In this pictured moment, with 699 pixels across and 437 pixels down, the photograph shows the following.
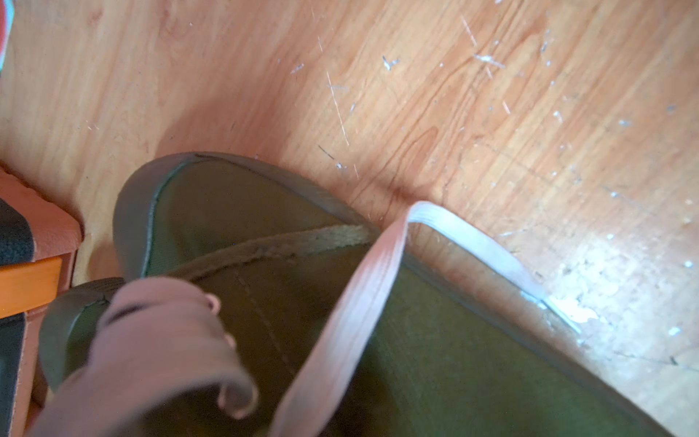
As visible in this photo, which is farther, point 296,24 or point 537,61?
point 296,24

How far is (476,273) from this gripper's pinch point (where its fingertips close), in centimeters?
6.4

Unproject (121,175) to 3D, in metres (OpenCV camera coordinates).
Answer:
(-0.166, -0.024, 0.175)

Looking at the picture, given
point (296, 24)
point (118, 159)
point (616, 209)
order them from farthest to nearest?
point (118, 159) > point (296, 24) > point (616, 209)

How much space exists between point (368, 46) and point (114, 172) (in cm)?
19.5

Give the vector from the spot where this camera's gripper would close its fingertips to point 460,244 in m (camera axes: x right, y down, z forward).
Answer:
(0.049, -0.036, 0.018)

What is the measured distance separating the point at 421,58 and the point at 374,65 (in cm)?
2.2

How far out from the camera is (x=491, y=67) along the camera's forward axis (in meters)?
0.11

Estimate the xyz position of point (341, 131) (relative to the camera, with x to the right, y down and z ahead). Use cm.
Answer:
(-0.6, -3.9, 12.7)

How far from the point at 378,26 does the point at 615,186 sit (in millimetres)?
120

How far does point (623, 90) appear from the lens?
9.4cm

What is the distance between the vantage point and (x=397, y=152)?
0.12 metres

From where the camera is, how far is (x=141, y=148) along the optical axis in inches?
6.59

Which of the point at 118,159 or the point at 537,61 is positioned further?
the point at 118,159

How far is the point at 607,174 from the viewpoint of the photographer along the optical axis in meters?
0.10

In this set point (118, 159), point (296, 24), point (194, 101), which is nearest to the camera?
point (296, 24)

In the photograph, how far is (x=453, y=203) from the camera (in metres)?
0.11

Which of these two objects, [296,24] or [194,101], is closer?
[296,24]

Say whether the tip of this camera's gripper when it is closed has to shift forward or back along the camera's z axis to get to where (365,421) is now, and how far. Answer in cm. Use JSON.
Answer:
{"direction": "back", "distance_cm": 3.4}

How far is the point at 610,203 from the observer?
3.86 inches

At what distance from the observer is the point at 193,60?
150 millimetres

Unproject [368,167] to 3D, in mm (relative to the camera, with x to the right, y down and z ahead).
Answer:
(8, -21, 125)

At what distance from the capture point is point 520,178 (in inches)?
4.18

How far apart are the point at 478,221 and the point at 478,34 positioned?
0.08 meters

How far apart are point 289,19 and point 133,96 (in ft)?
0.40

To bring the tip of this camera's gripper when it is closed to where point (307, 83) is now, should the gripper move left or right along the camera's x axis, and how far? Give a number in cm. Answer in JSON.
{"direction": "left", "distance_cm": 2.5}

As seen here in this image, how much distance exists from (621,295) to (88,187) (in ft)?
1.06
